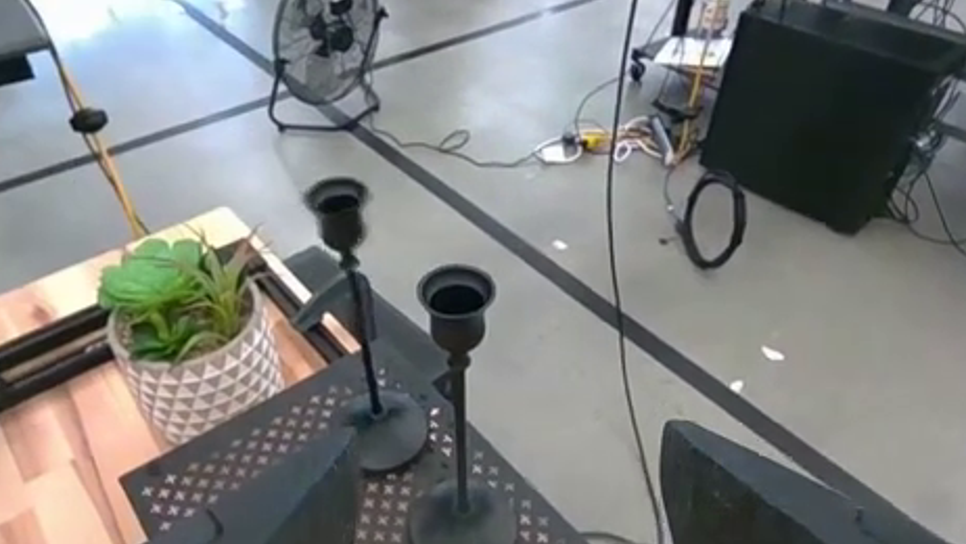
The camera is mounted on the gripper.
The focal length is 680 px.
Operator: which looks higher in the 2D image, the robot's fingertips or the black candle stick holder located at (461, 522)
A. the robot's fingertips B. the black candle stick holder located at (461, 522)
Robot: A
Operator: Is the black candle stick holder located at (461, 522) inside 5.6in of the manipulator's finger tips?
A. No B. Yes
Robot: A
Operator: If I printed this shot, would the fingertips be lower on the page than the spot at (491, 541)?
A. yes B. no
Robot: B
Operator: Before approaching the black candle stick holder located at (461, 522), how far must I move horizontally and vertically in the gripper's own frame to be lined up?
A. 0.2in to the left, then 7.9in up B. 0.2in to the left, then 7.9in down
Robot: B
